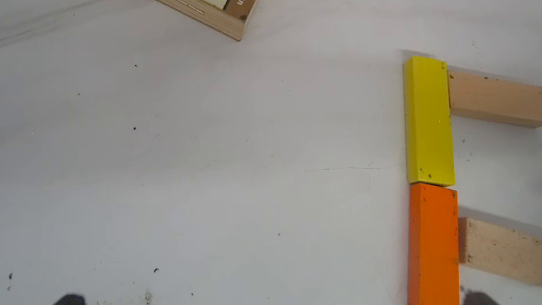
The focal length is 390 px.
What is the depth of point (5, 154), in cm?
22.8
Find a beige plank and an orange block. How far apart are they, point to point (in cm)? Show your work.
Beige plank: at (520, 256), depth ~ 26.4 cm
Orange block: at (432, 213), depth ~ 25.9 cm
Difference across the image ~ 6.8 cm
Depth difference = 26.4 - 25.9 = 0.5 cm
Distance = sqrt(difference across the image**2 + depth difference**2) = sqrt(6.8**2 + 0.5**2) = 6.8 cm
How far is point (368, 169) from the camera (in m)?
0.274
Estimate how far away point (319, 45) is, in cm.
29.7
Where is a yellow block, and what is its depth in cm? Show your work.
Position in the image: (428, 134)
Edges: (427, 58), (431, 183)
Apparent span = sqrt((431 - 427)**2 + (183 - 58)**2) = 125 px
Physical span ~ 8.8 cm
Distance = focal length * physical span / apparent span = 390 * 8.8 / 125 = 27.5 cm
